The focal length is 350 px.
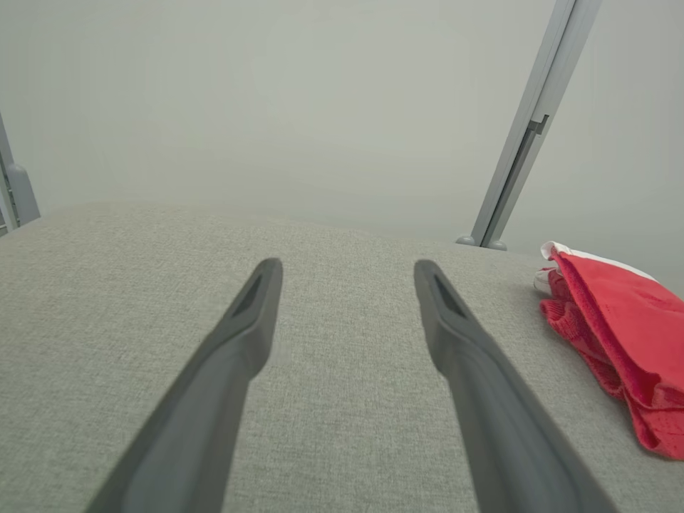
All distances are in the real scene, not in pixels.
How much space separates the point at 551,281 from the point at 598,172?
1.670 feet

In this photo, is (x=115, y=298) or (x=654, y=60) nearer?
(x=115, y=298)

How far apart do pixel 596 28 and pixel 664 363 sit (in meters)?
0.59

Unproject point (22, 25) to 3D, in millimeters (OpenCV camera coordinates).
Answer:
(-580, -419, 607)

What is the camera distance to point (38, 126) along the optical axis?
71.3 centimetres

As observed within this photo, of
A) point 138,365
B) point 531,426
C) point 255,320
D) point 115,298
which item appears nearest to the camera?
point 531,426

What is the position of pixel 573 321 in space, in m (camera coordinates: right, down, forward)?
(0.187, 0.053, 0.271)

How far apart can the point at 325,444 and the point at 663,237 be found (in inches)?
35.09

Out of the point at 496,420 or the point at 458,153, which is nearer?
the point at 496,420

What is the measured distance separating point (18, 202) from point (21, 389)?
86.5cm

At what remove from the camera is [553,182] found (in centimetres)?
67.2

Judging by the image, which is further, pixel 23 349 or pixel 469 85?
pixel 469 85

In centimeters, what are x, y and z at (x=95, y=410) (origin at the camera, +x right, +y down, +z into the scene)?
(-13.8, 8.6, 19.9)

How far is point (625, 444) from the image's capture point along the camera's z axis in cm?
21.3

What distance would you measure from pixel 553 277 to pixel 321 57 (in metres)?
0.52

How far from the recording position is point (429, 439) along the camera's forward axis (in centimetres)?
20.4

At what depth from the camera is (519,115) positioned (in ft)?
2.01

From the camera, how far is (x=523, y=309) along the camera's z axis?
0.32 m

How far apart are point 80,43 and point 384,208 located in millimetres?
641

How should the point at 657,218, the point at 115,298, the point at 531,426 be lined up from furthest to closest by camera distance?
1. the point at 657,218
2. the point at 115,298
3. the point at 531,426

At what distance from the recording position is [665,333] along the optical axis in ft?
0.78

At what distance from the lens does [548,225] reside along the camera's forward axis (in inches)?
28.52

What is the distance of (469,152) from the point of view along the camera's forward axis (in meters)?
0.66
